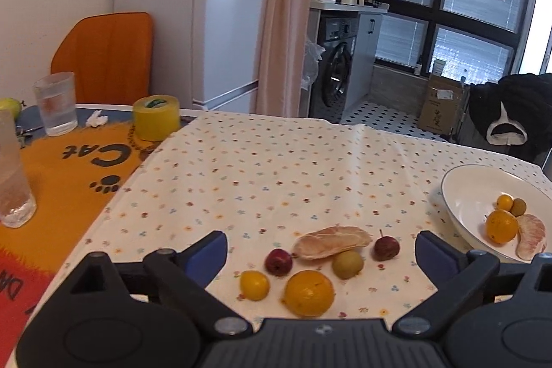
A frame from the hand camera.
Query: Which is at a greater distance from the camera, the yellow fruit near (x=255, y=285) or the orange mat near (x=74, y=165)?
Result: orange mat
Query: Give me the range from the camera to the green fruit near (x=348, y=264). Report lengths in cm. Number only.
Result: 27.1
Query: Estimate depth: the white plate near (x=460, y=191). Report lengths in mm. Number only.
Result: 398
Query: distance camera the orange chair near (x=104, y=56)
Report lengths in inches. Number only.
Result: 33.4
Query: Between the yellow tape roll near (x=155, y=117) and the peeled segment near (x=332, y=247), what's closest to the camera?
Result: peeled segment
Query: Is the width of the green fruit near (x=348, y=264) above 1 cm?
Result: yes
